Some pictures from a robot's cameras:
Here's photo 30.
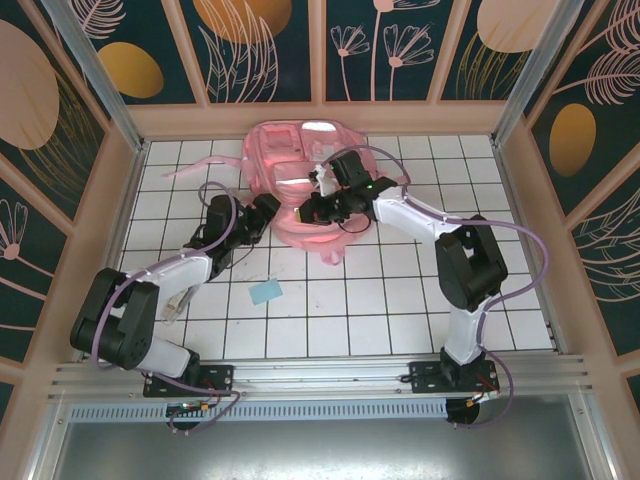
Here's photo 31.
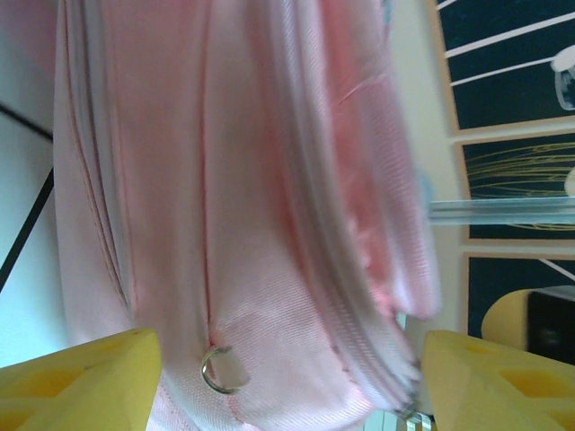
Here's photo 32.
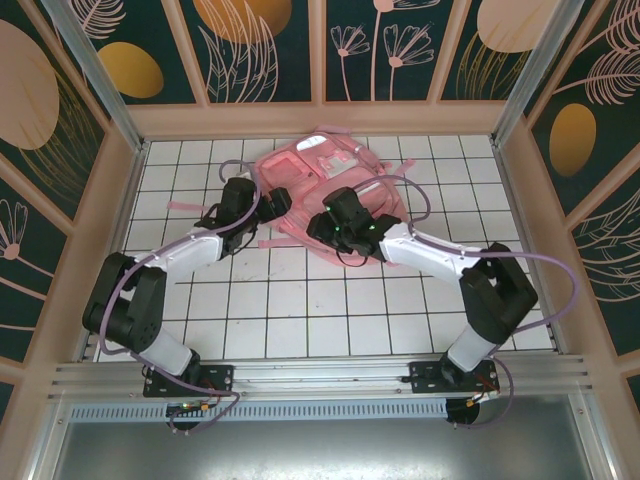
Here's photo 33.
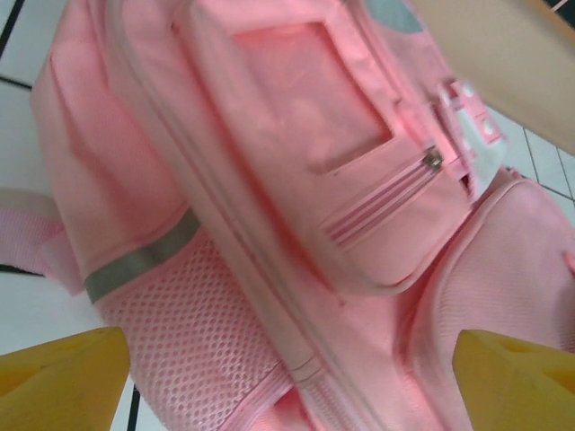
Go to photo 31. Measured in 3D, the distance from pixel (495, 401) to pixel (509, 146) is 658 millimetres.
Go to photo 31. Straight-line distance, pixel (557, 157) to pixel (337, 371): 680 millimetres.
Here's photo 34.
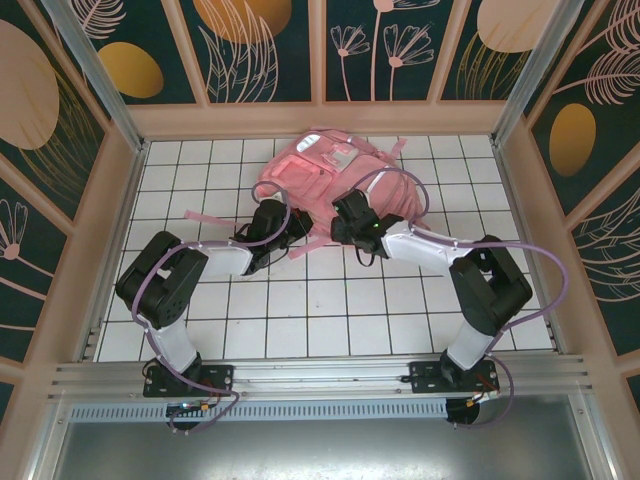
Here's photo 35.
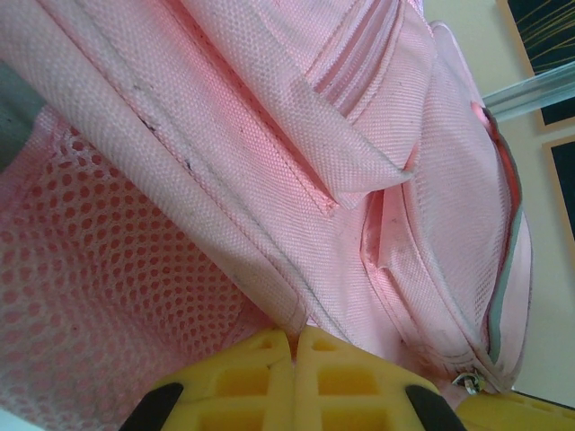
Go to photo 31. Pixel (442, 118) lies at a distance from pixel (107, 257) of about 573 millimetres.
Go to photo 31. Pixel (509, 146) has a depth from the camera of 603 millimetres.
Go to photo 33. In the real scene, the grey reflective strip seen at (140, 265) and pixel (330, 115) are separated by 113 millimetres, point to point.
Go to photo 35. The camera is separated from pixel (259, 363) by 72 millimetres.
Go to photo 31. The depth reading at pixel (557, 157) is 600 millimetres.
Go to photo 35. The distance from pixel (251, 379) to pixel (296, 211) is 48 millimetres.
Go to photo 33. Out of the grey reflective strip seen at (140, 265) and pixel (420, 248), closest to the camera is the grey reflective strip seen at (140, 265).
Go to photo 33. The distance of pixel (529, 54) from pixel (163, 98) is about 508 millimetres.
